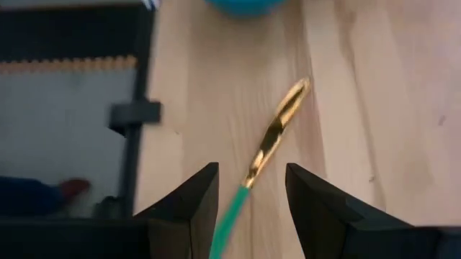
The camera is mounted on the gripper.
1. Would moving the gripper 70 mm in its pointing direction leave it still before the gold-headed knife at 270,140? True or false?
true
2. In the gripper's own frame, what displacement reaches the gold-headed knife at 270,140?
right 0.028 m, down 0.035 m and forward 0.118 m
